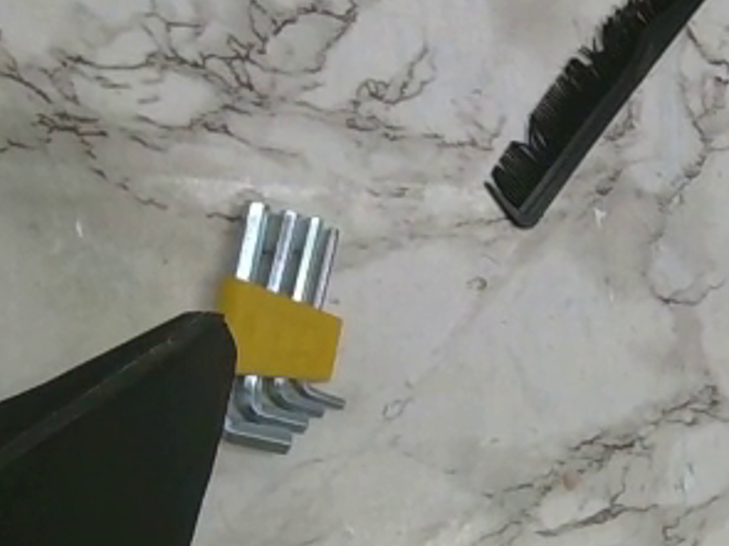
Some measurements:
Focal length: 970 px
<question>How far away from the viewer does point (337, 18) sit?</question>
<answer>26.8 centimeters.</answer>
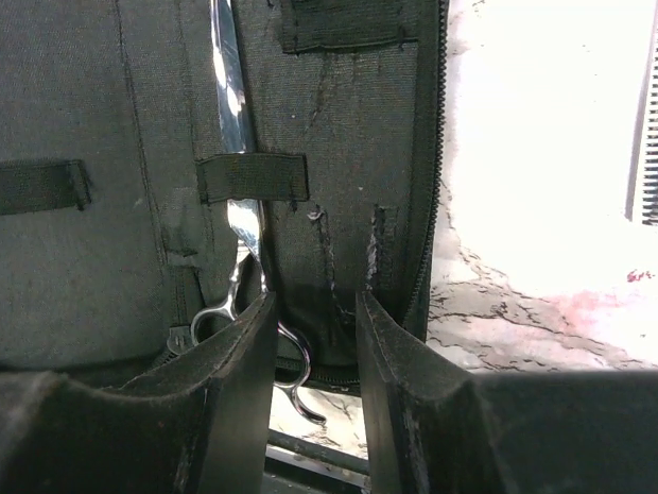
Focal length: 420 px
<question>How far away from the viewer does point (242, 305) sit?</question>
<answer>16.3 centimeters.</answer>
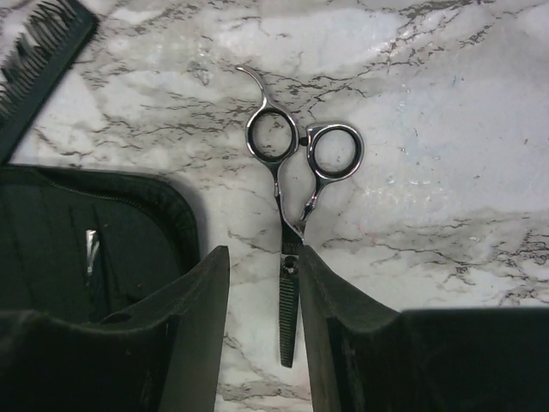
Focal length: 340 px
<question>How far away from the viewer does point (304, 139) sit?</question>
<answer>15.6 centimeters.</answer>
